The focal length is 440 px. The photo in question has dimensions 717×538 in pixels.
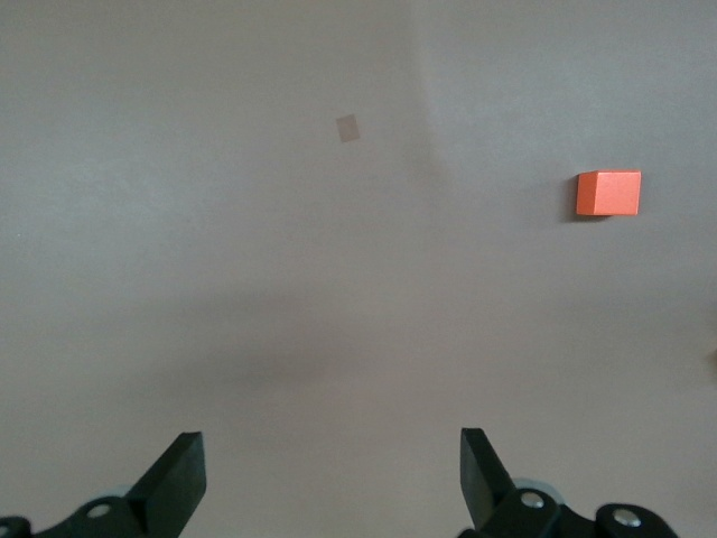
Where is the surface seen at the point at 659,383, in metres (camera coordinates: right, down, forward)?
(0.387, 0.143, 0.560)

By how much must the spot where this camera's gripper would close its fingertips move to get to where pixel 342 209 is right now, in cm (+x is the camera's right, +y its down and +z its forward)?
(-1.4, -14.3, 38.0)

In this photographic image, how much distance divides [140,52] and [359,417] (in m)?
0.540

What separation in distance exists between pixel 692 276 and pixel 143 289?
2.310 ft

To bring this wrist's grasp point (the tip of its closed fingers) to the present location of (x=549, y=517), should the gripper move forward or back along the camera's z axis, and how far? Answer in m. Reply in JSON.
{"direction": "back", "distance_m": 0.066}

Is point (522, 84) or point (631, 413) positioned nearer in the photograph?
point (522, 84)

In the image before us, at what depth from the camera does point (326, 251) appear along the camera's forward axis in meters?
0.554

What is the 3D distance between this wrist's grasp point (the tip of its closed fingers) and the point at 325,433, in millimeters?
462

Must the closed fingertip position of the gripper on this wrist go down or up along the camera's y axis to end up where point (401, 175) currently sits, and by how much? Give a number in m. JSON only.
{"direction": "up", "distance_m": 0.183}

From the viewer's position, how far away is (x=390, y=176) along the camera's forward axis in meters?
0.535

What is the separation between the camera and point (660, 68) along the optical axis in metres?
0.498

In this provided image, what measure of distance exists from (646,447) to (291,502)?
0.493m

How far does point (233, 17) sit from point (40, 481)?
0.699 meters

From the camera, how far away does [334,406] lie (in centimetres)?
58.9

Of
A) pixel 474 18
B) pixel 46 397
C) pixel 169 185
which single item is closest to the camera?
pixel 474 18

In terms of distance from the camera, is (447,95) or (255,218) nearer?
(447,95)

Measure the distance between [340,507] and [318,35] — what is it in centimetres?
62.4

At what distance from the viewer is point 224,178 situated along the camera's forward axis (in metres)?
0.546

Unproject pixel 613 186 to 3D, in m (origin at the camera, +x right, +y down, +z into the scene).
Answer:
(0.279, -0.097, 0.478)

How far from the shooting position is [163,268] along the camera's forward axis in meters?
0.570

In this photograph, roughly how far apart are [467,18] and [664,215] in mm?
335

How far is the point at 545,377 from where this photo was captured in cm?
56.7

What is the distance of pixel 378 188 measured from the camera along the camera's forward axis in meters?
0.538

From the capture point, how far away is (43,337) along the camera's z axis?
59.5 cm

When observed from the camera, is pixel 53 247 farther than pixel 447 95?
Yes

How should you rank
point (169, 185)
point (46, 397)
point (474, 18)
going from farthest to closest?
point (46, 397), point (169, 185), point (474, 18)

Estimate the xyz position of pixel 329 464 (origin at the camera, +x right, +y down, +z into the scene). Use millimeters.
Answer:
(-45, 266, 604)
